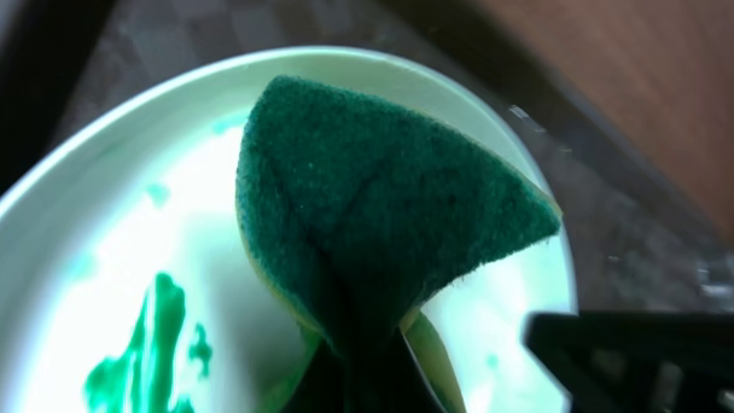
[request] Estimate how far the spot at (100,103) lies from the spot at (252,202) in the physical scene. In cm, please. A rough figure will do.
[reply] 4
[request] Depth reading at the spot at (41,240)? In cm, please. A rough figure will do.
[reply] 8
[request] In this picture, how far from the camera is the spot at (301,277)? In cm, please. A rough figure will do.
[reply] 9
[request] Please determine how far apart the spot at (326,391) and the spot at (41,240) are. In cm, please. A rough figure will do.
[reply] 7
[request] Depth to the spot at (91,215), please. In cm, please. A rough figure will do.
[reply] 9
